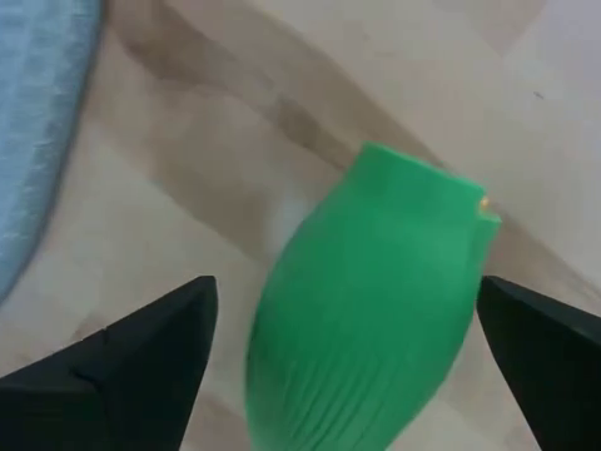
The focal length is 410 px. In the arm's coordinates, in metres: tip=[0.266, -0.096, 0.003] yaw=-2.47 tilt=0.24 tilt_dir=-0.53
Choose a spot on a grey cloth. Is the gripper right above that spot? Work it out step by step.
Grey cloth: at (6, 48)
Where the gripper would land: (361, 292)
Error right in the image ≈ -0.098 m
Error up in the image ≈ 0.065 m
Image right, in the arm's axes = (cos(yaw), sin(yaw)) = (cos(-2.47), sin(-2.47)) = (-0.783, -0.622)
Image up, in the arm's axes = (-sin(yaw), cos(yaw)) = (0.622, -0.783)
Move = error right × image right + error up × image up = -0.098 × (-0.783, -0.622) + 0.065 × (0.622, -0.783) = (0.117, 0.010) m
Goal = tip + move = (0.266, -0.096) + (0.117, 0.010) = (0.383, -0.086) m
Length of the move = √(0.117² + 0.010²) = 0.117 m
Lined up (within 0.02 m)? 0.117 ≥ 0.02, so no
